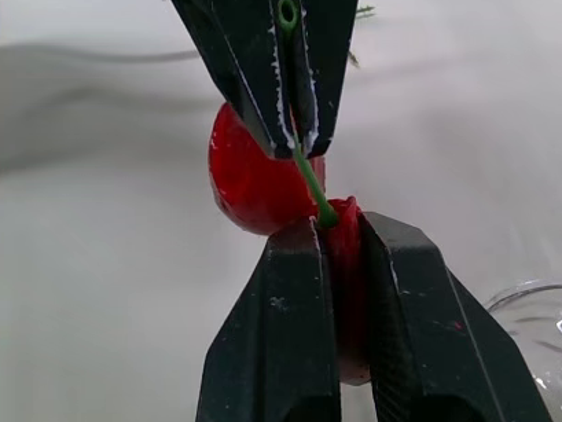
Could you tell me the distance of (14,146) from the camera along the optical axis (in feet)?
0.918

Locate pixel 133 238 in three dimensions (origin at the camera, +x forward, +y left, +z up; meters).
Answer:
(0.251, 0.068, -0.012)

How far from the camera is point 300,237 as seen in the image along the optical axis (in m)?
0.081

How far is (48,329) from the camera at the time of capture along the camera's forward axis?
23.5 cm

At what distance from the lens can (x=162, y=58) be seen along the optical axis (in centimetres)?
29.8

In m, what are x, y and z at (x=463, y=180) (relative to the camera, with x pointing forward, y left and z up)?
(0.256, -0.087, 0.015)

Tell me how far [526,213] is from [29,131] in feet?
0.828

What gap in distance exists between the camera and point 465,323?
0.065m

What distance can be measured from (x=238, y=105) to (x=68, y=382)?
18.9cm

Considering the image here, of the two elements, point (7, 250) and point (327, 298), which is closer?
point (327, 298)

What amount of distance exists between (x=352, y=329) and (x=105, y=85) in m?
0.249

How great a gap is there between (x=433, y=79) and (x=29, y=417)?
0.245 meters

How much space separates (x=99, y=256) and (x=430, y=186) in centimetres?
15.7

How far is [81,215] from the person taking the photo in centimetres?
25.8

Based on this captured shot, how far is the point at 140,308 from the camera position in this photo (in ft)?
0.772

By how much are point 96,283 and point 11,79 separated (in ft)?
0.455

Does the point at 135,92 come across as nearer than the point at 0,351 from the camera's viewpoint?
No

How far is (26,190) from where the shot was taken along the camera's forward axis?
10.53 inches

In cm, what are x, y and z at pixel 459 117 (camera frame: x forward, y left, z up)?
(27.1, -9.1, 4.8)

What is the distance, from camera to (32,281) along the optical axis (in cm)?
24.5

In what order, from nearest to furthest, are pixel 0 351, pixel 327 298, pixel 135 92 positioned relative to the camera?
1. pixel 327 298
2. pixel 0 351
3. pixel 135 92

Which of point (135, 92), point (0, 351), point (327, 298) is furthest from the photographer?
point (135, 92)

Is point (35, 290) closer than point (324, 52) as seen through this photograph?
No
